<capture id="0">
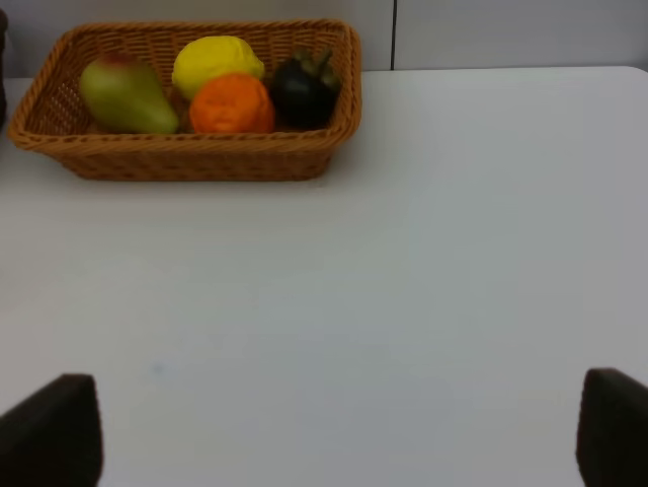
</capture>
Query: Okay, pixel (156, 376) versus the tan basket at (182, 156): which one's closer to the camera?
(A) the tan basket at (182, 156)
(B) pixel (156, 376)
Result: B
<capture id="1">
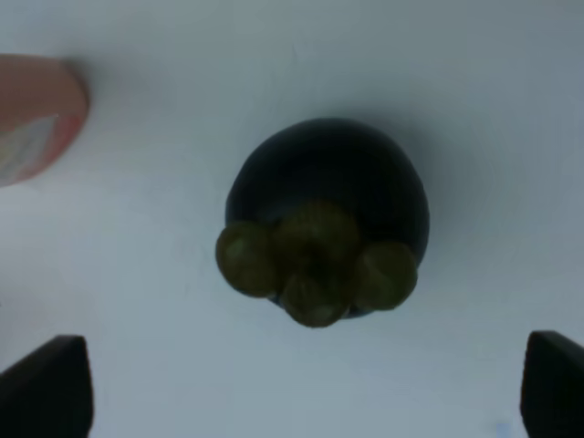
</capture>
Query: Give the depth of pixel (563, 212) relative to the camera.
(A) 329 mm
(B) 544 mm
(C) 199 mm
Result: C
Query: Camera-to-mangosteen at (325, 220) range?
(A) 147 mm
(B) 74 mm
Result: A
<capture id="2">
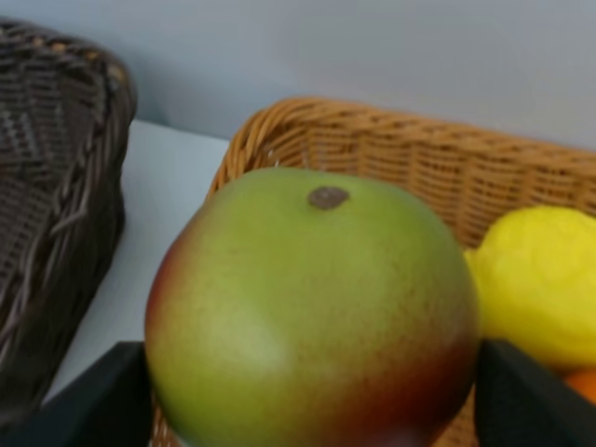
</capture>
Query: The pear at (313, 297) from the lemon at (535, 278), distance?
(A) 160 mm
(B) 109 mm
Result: A
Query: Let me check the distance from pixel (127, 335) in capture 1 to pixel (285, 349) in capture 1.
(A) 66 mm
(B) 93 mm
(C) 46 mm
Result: A
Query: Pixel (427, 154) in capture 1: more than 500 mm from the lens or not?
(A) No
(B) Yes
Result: A
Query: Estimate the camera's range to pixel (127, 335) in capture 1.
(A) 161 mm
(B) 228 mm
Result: B
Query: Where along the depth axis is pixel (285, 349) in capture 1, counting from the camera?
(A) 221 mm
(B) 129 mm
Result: A
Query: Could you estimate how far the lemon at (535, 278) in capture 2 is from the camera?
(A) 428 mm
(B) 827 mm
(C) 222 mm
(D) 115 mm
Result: C
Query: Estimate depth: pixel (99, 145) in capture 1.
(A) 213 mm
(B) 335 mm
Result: A
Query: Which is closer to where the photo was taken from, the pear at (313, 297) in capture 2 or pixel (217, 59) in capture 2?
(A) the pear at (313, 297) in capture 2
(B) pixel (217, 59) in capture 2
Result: A
